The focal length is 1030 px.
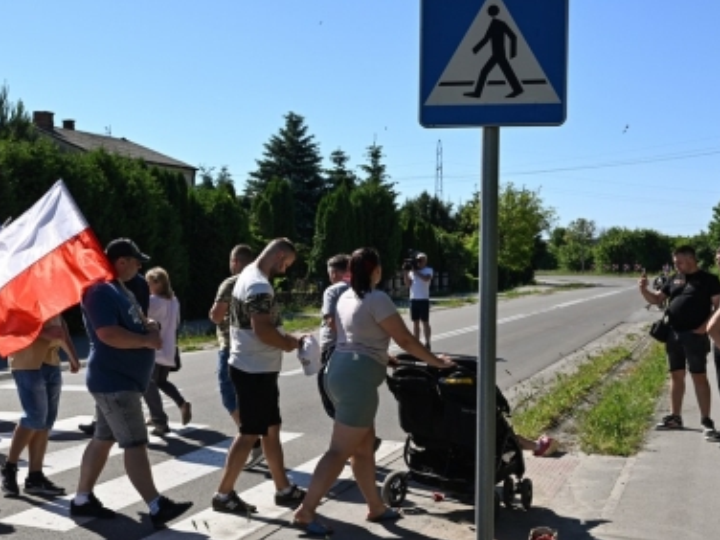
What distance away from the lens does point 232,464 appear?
725 cm

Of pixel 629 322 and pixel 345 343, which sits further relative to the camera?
pixel 629 322

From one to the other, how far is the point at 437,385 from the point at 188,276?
23726 millimetres

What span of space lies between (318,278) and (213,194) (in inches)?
503

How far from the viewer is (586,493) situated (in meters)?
7.99

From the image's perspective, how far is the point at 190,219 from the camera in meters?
32.8

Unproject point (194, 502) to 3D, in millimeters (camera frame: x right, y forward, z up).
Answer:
(-1245, 7719, -1751)

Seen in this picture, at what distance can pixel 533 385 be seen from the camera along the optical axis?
15.5 metres

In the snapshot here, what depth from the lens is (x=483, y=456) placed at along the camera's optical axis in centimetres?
463

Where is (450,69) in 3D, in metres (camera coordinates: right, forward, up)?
(0.39, 4.50, 0.87)

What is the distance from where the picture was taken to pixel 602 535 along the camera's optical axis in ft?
22.1

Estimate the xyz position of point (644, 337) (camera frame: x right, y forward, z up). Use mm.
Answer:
(6858, 25590, -1642)

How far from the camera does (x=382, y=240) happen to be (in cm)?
5073

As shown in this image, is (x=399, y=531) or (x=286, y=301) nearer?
(x=399, y=531)

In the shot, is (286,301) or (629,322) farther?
(286,301)

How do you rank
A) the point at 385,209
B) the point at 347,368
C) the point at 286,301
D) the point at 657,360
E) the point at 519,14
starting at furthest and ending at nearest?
the point at 385,209, the point at 286,301, the point at 657,360, the point at 347,368, the point at 519,14

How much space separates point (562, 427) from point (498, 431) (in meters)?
4.18

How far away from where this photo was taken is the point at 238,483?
833cm

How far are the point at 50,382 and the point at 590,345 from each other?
17684mm

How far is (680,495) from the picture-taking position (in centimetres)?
777

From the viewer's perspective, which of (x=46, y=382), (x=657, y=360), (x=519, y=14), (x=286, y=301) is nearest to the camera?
(x=519, y=14)

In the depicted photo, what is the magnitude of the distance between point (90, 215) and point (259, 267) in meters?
18.7

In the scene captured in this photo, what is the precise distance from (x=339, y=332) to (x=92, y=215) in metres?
19.4
